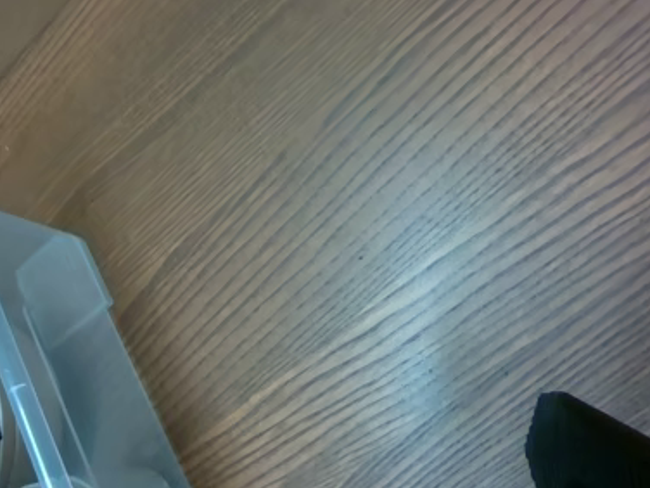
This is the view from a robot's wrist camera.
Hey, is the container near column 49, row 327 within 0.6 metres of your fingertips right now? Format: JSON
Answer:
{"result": true}
